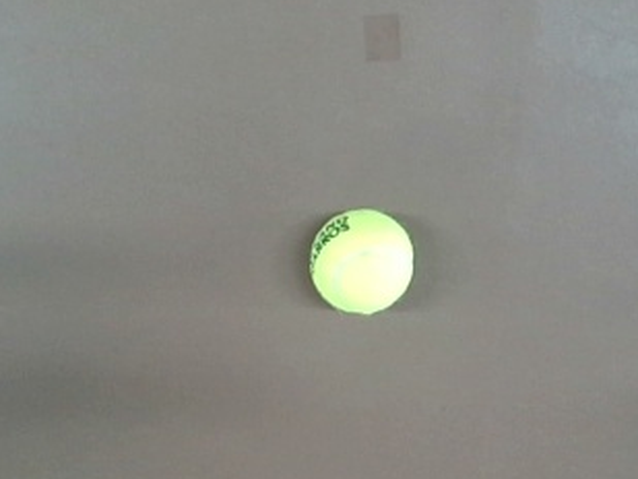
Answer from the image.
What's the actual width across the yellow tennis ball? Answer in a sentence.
The width across the yellow tennis ball works out to 2.5 inches.
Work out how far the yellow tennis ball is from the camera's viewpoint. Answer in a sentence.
The camera depth at the yellow tennis ball is 19.7 inches.
